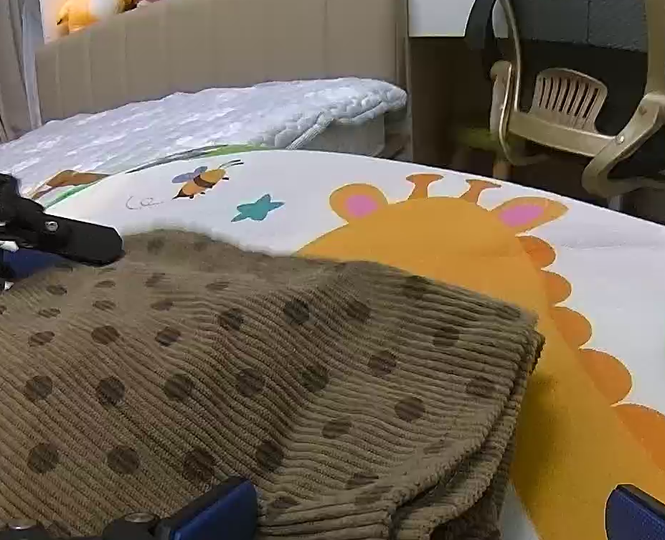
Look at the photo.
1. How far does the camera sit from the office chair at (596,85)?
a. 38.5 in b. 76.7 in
a
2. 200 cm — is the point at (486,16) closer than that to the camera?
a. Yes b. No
a
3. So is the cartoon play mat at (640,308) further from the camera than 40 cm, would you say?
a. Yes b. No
b
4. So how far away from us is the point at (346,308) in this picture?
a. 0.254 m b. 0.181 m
b
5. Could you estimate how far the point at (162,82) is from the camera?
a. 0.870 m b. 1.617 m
b
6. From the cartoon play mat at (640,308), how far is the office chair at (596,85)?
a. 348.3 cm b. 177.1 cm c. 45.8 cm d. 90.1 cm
d
